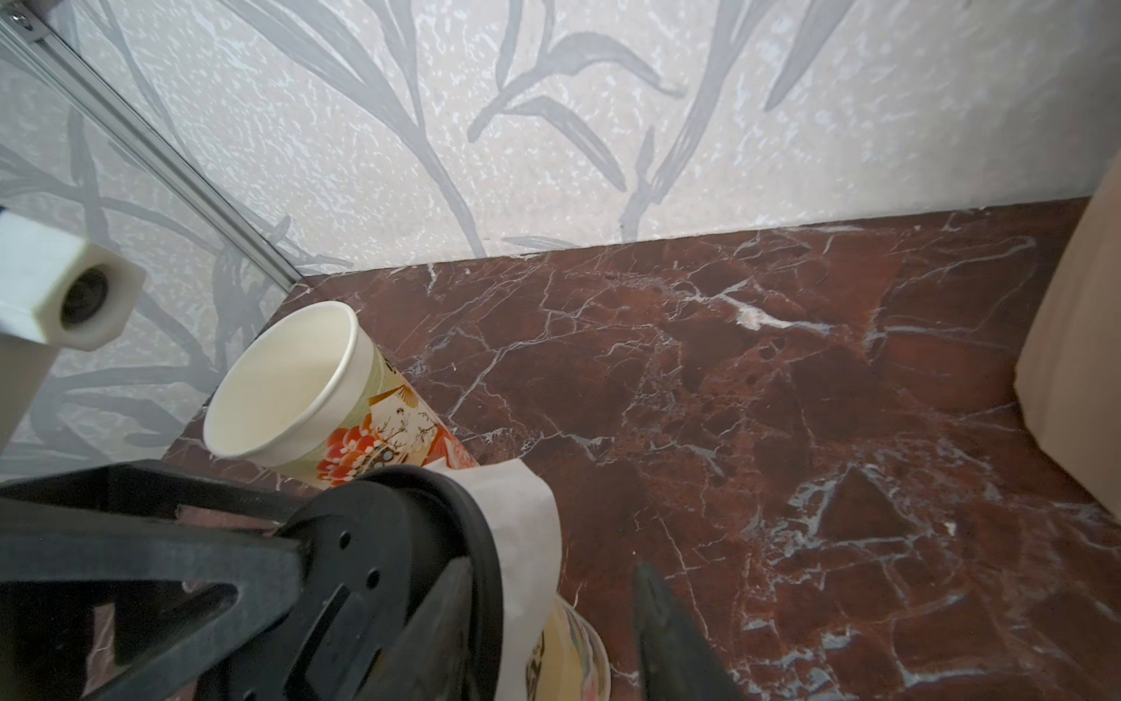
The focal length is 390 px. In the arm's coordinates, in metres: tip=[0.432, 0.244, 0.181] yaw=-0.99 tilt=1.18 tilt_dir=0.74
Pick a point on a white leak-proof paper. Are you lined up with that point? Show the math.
White leak-proof paper: at (511, 517)
Going straight down, the gripper lands at: (661, 650)
Error right in the image: about -0.015 m
Error up in the image: about 0.018 m
Image right, in the arm's axes = (cos(yaw), sin(yaw)) = (cos(-0.99), sin(-0.99)) = (0.549, -0.836)
Image up, in the arm's axes = (-sin(yaw), cos(yaw)) = (0.836, 0.549)
Move = error right * image right + error up * image up = -0.015 * (0.549, -0.836) + 0.018 * (0.836, 0.549) = (0.007, 0.022) m
Goal = tip + move = (0.432, 0.244) + (0.007, 0.022) = (0.439, 0.266) m
Length of the move = sqrt(0.007^2 + 0.022^2) = 0.023 m
Lined up (within 0.02 m)? 0.023 >= 0.02, so no
